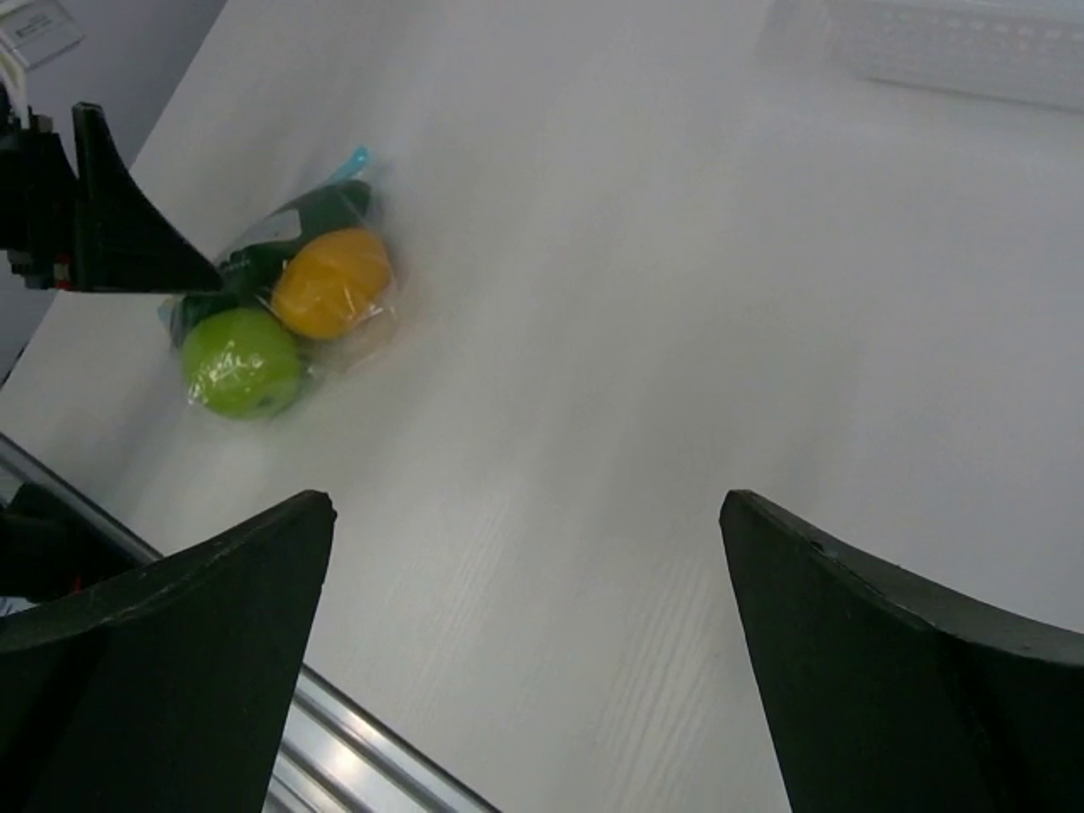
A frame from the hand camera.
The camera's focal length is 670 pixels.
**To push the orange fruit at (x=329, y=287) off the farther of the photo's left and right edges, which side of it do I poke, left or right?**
Left

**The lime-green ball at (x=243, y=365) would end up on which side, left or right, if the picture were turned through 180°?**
Right

